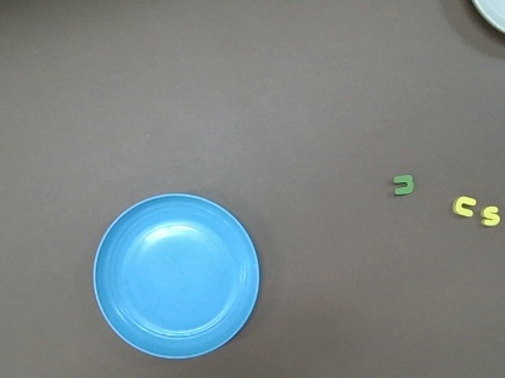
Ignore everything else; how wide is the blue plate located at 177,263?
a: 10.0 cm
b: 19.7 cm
b
